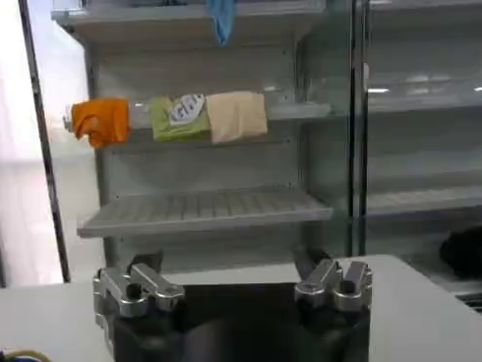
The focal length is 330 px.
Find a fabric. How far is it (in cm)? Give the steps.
Pixel: (236, 112)
Edges: (209, 119), (265, 112)
Span in the image = √((265 - 209)² + (119 - 112)²) = 56 px
Real span ≈ 18.7 cm
Depth = focal length × real span / span in the image = 330 × 18.7 / 56 = 110.2 cm
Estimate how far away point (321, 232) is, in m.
1.34
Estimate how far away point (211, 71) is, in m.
1.43
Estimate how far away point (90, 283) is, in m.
0.59
